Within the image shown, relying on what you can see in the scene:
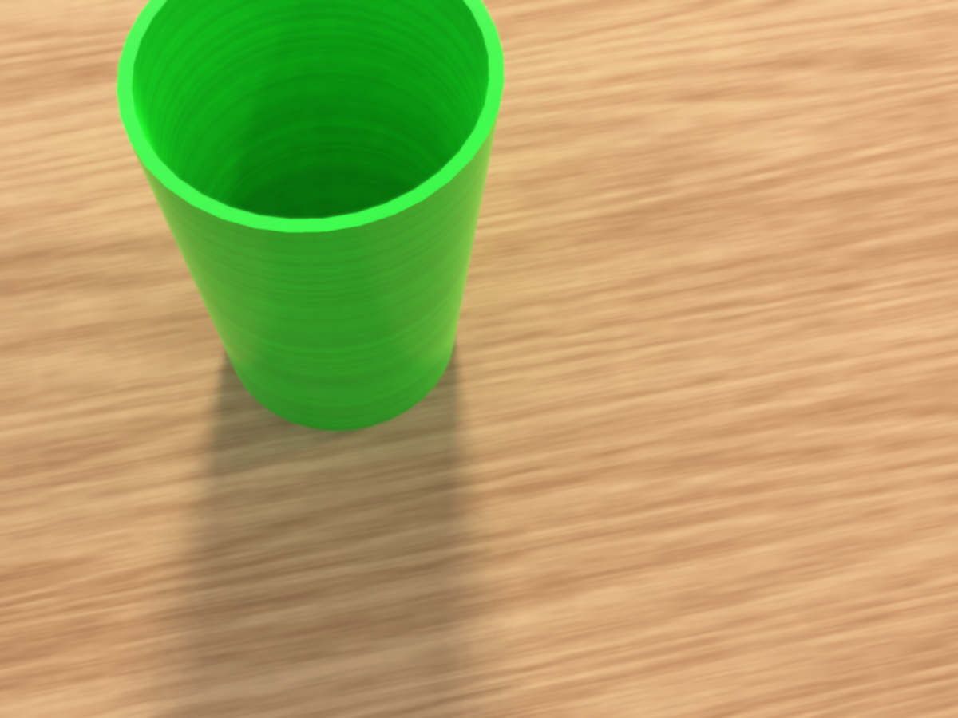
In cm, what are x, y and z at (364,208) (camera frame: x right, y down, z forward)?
(-2.7, -3.6, 50.2)

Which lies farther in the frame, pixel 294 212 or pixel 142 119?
pixel 294 212

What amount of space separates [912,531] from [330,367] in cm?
13.5

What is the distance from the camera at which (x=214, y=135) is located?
0.464 meters

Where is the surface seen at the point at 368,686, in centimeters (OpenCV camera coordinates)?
(-2.4, 7.1, 45.7)

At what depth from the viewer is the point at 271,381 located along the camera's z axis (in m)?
0.472

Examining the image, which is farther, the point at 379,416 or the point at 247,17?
the point at 379,416

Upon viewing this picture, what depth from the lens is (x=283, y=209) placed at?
498mm

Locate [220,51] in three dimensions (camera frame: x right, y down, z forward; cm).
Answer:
(-5.5, -6.5, 45.1)

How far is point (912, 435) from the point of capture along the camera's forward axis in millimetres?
488

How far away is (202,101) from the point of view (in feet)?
1.493

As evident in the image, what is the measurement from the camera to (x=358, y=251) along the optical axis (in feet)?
1.344

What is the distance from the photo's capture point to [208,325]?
0.504 meters

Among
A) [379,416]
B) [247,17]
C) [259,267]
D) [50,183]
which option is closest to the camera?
[259,267]

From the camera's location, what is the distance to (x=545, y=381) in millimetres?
496

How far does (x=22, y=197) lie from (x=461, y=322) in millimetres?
115

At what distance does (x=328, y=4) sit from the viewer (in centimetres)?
45.2

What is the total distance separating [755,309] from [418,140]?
0.093m

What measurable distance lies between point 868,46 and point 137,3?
0.624 ft

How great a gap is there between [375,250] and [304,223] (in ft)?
0.058

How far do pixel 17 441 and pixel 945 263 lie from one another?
224 millimetres

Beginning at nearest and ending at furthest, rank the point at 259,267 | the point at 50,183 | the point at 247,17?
the point at 259,267
the point at 247,17
the point at 50,183

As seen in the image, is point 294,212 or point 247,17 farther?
point 294,212
